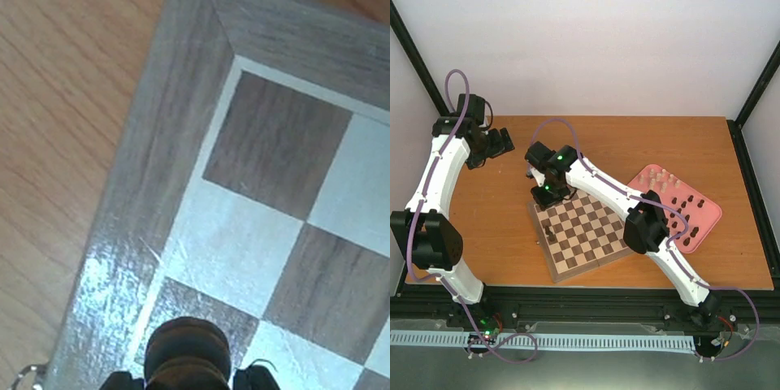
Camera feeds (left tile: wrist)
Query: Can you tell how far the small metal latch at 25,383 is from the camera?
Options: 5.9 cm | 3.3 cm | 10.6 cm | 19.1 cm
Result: 19.1 cm
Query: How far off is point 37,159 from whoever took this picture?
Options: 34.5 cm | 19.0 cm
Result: 19.0 cm
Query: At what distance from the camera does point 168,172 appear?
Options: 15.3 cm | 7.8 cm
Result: 15.3 cm
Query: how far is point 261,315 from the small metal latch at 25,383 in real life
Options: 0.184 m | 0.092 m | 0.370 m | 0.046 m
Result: 0.092 m
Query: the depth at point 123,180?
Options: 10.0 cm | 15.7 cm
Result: 15.7 cm
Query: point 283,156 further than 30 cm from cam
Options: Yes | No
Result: No
